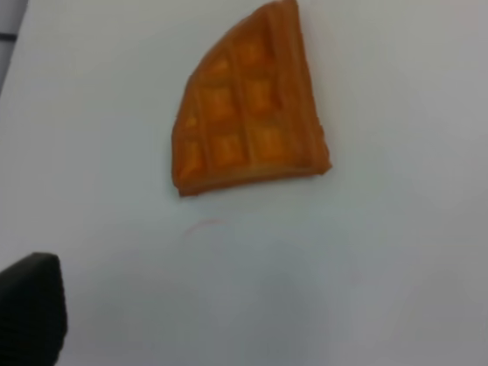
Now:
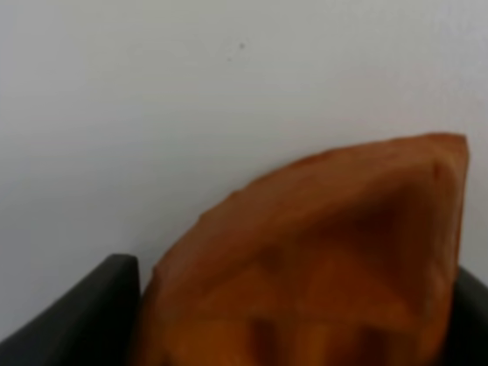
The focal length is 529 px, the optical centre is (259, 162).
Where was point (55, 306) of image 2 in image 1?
on the gripper
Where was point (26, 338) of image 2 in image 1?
on the gripper
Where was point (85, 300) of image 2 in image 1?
on the gripper
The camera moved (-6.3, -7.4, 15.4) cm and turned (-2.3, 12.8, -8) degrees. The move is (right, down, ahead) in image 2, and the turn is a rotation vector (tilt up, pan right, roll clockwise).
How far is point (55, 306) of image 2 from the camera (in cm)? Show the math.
Match in image 1: it moves with the camera, so can't triangulate
Depth by eye ≈ 9.5 cm
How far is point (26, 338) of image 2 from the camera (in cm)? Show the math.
Match in image 1: it moves with the camera, so can't triangulate
Depth by eye ≈ 8.5 cm
